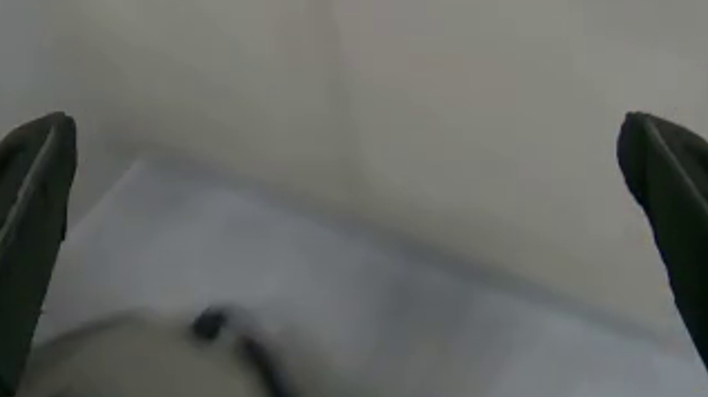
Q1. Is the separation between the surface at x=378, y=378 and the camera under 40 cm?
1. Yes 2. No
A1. 2

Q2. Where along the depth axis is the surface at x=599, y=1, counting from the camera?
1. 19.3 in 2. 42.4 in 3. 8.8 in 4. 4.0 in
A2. 1

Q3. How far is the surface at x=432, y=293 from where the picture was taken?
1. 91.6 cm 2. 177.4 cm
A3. 1

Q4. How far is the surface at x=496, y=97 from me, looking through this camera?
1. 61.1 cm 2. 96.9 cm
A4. 1

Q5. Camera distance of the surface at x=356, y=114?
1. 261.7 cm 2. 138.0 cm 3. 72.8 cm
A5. 3

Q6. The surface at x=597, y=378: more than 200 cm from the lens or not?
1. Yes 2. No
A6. 2

